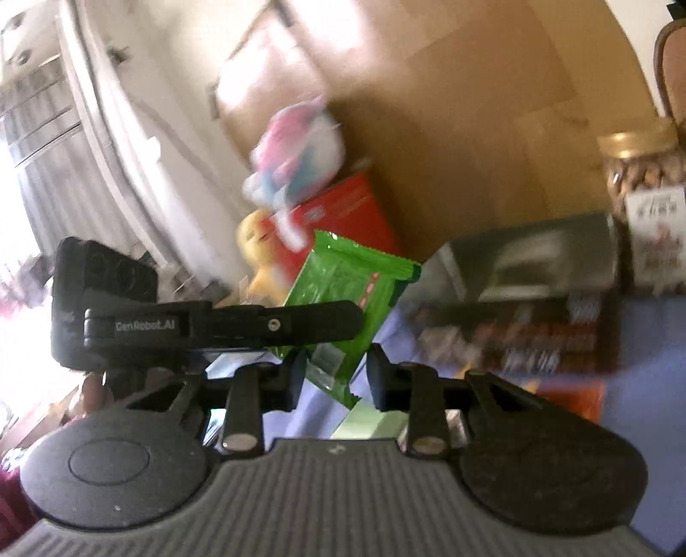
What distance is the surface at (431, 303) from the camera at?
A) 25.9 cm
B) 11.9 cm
A
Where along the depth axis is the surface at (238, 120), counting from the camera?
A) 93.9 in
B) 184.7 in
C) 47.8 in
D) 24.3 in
D
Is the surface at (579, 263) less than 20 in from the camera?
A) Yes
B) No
A
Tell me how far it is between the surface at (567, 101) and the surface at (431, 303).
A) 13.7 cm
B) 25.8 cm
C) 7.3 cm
B
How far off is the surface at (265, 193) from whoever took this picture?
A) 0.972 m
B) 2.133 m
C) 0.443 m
C
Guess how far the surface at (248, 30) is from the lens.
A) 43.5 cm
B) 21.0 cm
A
